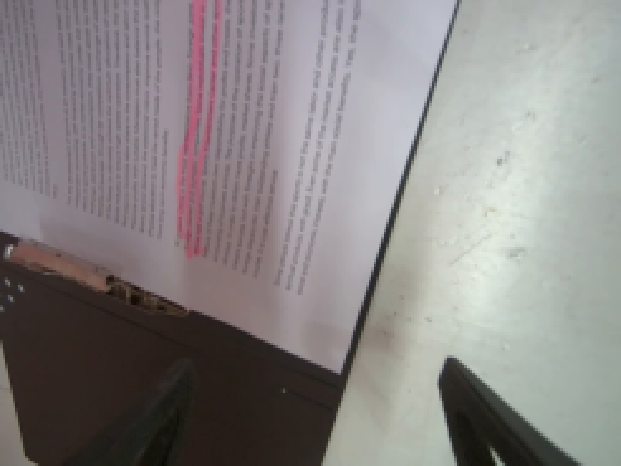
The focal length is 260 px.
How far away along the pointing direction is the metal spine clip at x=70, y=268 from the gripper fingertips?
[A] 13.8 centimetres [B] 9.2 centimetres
B
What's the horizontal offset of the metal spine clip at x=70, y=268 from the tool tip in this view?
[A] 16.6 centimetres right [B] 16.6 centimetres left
B
